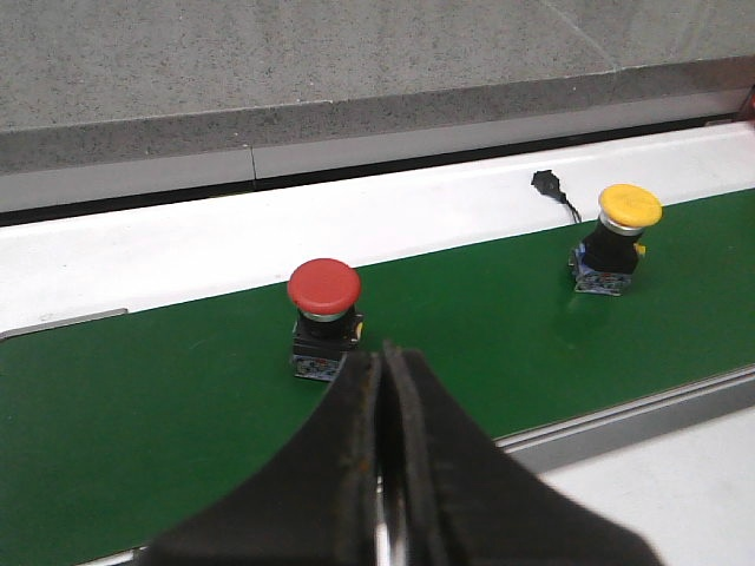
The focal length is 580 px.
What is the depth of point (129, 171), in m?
0.52
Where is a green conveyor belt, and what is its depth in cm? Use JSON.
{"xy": [137, 415], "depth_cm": 32.7}
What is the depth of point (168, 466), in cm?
30.8
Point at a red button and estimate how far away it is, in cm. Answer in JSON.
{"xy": [323, 285], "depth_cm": 30.7}
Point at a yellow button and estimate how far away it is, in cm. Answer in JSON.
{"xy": [632, 206], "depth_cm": 36.2}
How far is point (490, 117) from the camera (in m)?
0.58
